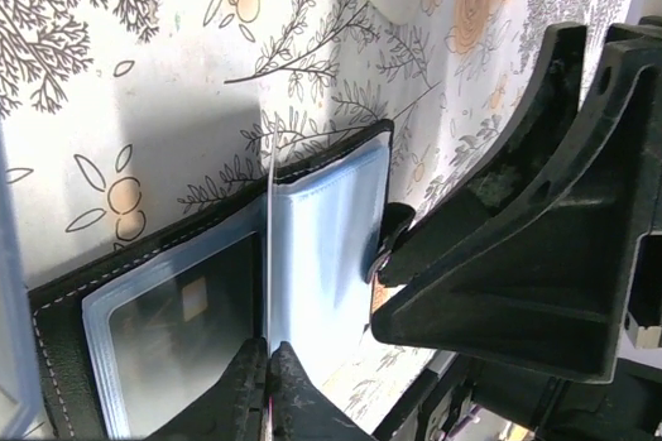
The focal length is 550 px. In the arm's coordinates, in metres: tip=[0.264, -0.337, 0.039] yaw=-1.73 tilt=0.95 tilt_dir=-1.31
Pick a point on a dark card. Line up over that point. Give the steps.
Dark card: at (178, 316)
Where the gripper would land: (207, 323)
Error right in the image ≈ -0.011 m
Error up in the image ≈ 0.008 m
Image right, in the arm's axes = (cos(yaw), sin(yaw)) = (cos(-1.73), sin(-1.73)) = (-0.159, -0.987)
Image up, in the arm's axes = (-sin(yaw), cos(yaw)) = (0.987, -0.159)
Move = error right × image right + error up × image up = -0.011 × (-0.159, -0.987) + 0.008 × (0.987, -0.159) = (0.010, 0.010) m
Goal = tip + move = (0.264, -0.337) + (0.010, 0.010) = (0.274, -0.327) m
Length of the move = √(0.010² + 0.010²) = 0.014 m
Already lined up (within 0.02 m)? 0.014 < 0.02, so yes
